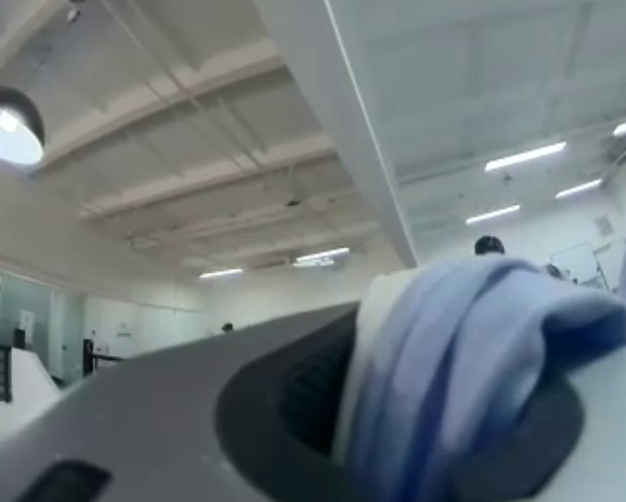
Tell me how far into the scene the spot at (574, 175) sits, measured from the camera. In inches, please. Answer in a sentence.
The spot at (574, 175) has a depth from the camera of 178.7 inches.
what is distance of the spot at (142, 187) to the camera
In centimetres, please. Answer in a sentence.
The z-distance from the camera to the spot at (142, 187) is 465.0 centimetres.
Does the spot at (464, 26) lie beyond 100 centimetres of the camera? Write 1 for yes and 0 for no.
1
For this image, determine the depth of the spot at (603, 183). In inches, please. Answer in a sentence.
The range from the camera to the spot at (603, 183) is 177.7 inches.
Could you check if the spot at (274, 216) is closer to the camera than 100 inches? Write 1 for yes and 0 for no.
0
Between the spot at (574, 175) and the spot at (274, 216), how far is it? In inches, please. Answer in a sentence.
The spot at (274, 216) and the spot at (574, 175) are 250.5 inches apart.
